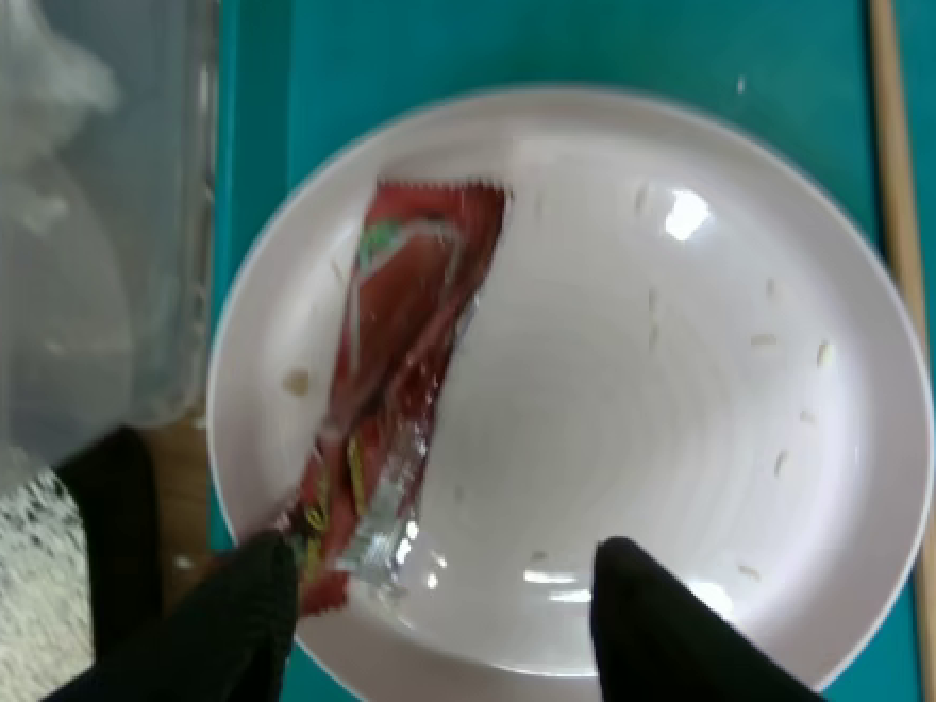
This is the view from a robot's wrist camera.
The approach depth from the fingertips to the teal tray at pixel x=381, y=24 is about 135 millimeters.
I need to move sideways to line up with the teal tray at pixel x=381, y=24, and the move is 17 millimeters to the left.
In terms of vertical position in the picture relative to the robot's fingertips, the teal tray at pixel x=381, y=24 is further up.
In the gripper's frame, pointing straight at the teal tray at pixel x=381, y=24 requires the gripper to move up.
